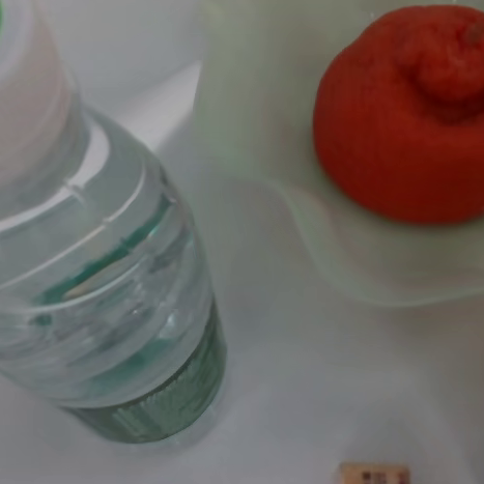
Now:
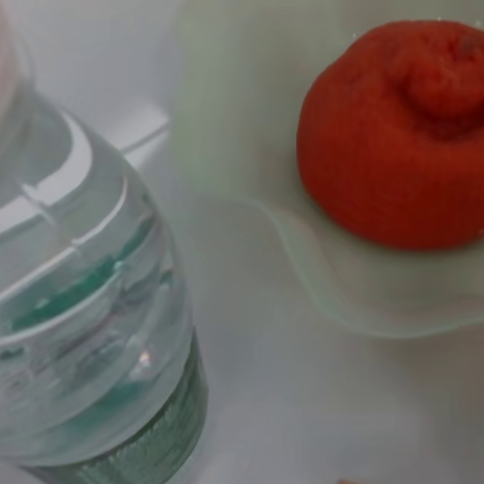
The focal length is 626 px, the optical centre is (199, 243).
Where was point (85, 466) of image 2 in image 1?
[120, 409]
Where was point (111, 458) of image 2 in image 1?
[142, 403]
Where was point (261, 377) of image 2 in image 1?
[274, 340]
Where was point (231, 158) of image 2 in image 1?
[251, 135]
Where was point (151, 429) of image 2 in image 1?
[174, 381]
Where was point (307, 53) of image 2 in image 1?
[325, 34]
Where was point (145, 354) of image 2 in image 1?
[172, 316]
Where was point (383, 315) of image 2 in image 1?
[389, 286]
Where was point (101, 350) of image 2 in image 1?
[132, 312]
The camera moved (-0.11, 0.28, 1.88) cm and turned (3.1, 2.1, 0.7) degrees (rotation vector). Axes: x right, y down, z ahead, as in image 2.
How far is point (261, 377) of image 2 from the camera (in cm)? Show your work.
In image 1: (274, 340)
Lens distortion: small
Corrected for the turn = (274, 340) rotated by (-3.1, -2.1, -0.7) degrees = (253, 374)
Shift in x = 253 − 261 = -8 px, too small to triangulate
Depth by eye ≈ 22.0 cm
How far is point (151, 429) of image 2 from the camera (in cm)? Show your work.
In image 1: (174, 381)
Lens distortion: small
Corrected for the turn = (174, 381) rotated by (-3.1, -2.1, -0.7) degrees = (152, 418)
Shift in y = 418 − 429 = -11 px
Pixels from centre = 418 − 243 = 175 px
Depth = (focal length × move down − pixels from centre × move ahead) / shift = (626 × 0.28 − 175 × 1.88) / (-11) = (175.28 − 329) / (-11) = -153.72 / (-11) = 14.0 cm
